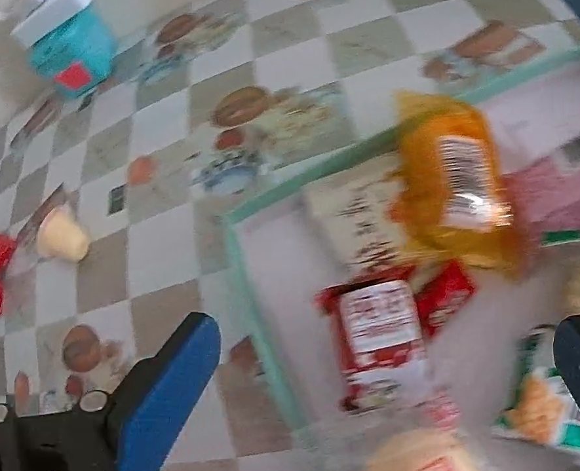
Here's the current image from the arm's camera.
Under 0.2 m from the camera, pixel x=304, y=80? Write 1 for yes and 0 for no.
0
Depth reading at the tray seen at x=239, y=261? Reply in plain English.
Close to 0.241 m.
Camera-wise, pixel x=301, y=51 or pixel x=443, y=457, which is closer? Reply in plain English.
That would be pixel x=443, y=457.
Distance from camera: which is greater, pixel x=99, y=158 or pixel x=329, y=44? Reply in plain English.
Pixel x=99, y=158 is farther.
